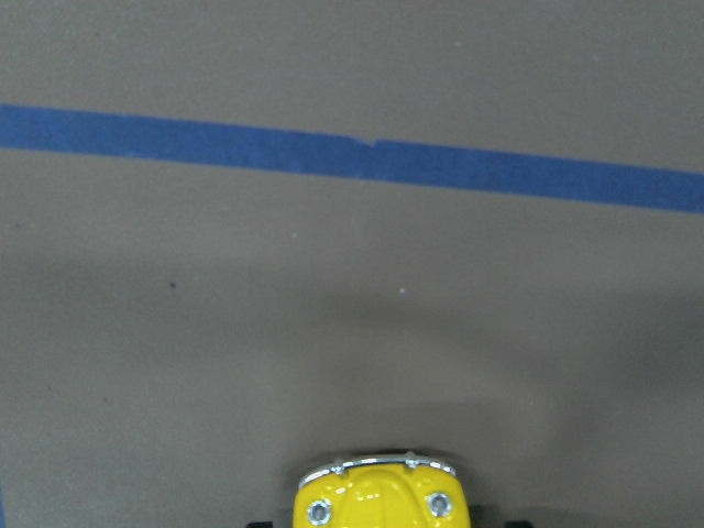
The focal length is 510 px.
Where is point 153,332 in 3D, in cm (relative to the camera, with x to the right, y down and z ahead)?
(-5.3, 1.8, 13.7)

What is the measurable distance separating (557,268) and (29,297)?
0.139 m

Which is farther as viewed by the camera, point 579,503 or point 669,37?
point 579,503

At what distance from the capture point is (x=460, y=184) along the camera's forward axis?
0.420 feet

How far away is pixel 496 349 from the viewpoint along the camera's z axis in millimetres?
142

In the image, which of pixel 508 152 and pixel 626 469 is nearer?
pixel 508 152

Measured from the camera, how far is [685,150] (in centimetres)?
12.7

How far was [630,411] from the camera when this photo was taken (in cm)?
14.9

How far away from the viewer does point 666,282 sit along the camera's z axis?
0.137 metres

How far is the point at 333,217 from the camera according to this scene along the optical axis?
13.0 cm

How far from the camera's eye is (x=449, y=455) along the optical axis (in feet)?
0.496

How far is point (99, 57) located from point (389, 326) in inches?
3.79

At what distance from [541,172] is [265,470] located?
0.114 metres

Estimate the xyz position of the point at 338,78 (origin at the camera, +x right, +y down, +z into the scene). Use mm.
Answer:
(-3, -44, 120)

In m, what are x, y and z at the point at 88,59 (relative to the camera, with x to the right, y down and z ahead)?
(-0.061, -0.048, 0.117)

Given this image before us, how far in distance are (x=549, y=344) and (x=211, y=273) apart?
94 millimetres

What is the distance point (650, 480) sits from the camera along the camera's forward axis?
0.156 meters

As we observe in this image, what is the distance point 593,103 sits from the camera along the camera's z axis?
0.123 m

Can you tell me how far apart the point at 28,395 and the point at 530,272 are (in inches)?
5.59

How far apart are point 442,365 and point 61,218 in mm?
107

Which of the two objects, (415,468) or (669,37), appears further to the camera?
(415,468)
